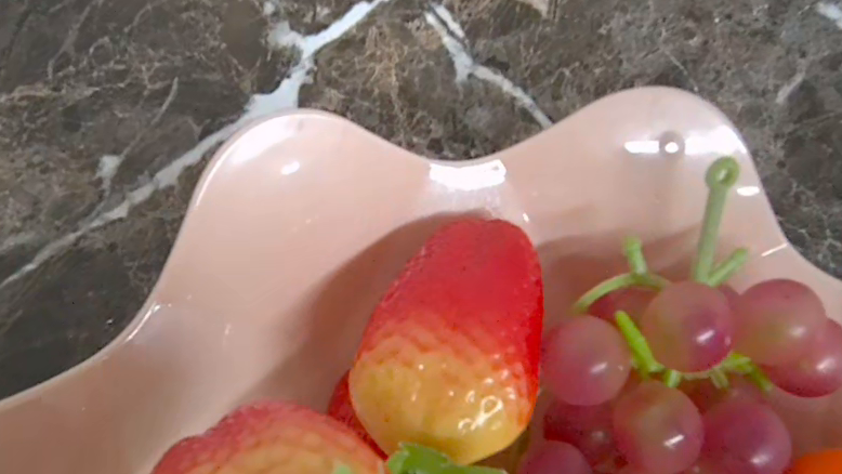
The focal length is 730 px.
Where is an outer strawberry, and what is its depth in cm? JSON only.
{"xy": [444, 379], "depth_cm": 14.3}
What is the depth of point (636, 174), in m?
0.17
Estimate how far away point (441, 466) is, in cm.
14.2
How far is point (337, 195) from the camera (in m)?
0.17
